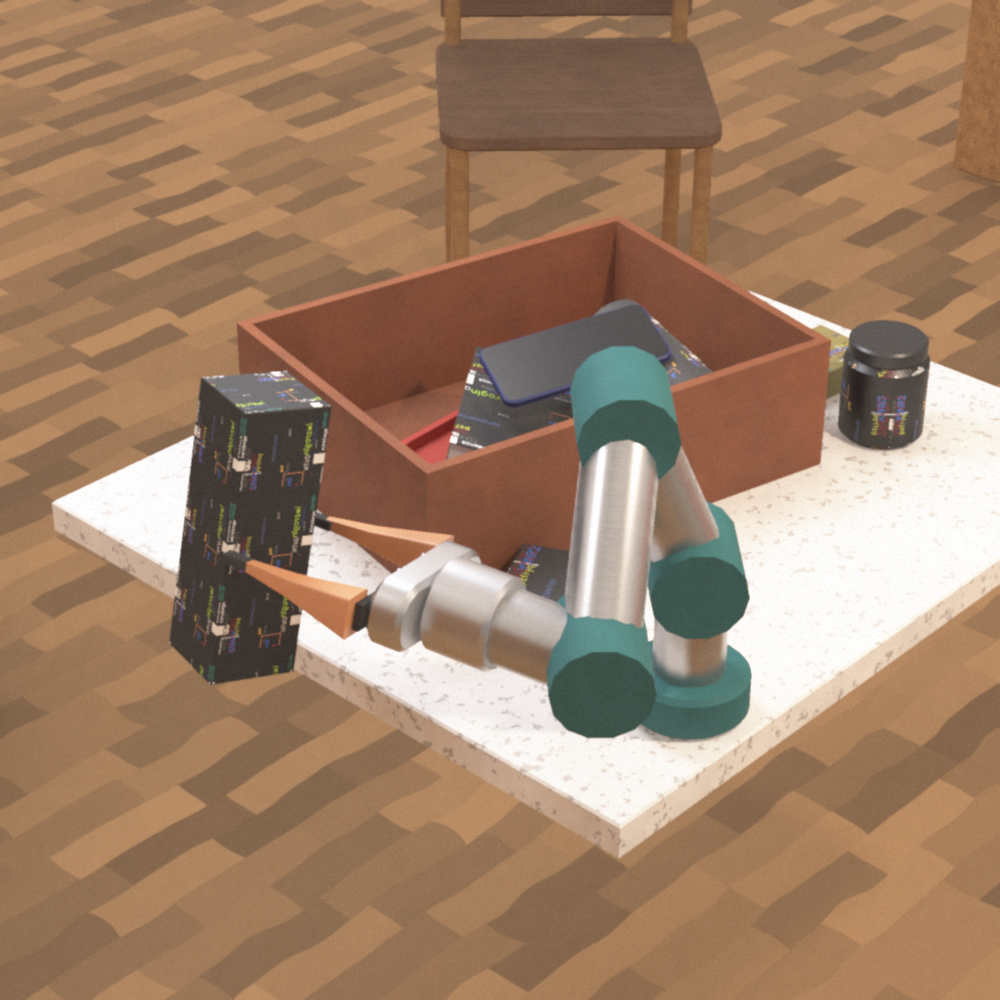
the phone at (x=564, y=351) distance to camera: 2.03 meters
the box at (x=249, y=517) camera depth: 1.65 meters
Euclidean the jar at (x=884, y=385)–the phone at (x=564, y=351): 0.28 meters
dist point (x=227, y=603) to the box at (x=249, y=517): 0.07 meters
